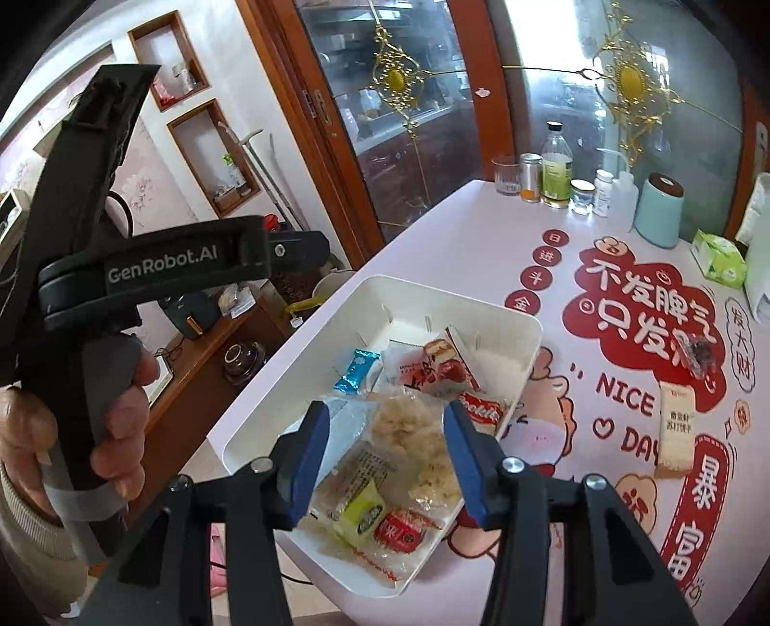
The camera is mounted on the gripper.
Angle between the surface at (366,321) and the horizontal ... 82 degrees
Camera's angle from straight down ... 46 degrees
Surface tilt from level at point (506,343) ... 84 degrees
